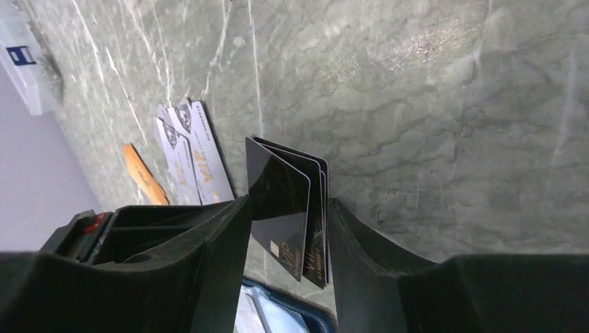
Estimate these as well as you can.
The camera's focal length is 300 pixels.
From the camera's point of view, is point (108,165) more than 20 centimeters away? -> yes
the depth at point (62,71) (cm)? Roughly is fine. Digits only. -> 44
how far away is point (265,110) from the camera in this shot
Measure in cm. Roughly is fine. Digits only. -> 16
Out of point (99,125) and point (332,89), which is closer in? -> point (332,89)
